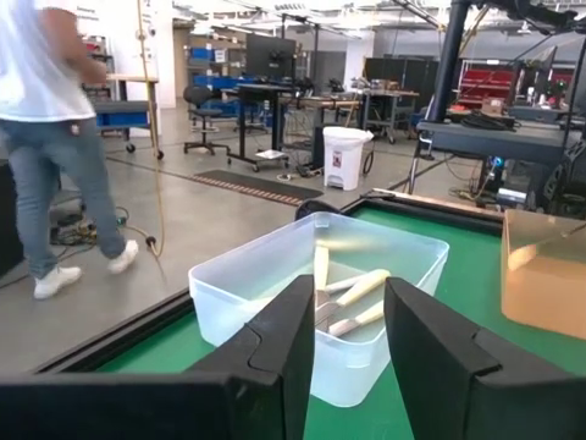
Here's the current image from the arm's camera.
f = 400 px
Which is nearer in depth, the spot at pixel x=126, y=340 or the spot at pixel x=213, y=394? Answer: The spot at pixel x=213, y=394
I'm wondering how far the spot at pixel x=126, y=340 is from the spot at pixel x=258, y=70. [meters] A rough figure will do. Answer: 4.6m
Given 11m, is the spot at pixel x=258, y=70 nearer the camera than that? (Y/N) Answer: Y
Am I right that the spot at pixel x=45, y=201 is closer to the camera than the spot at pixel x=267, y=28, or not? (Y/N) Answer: Y
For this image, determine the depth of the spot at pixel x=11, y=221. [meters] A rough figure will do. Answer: 2.3m
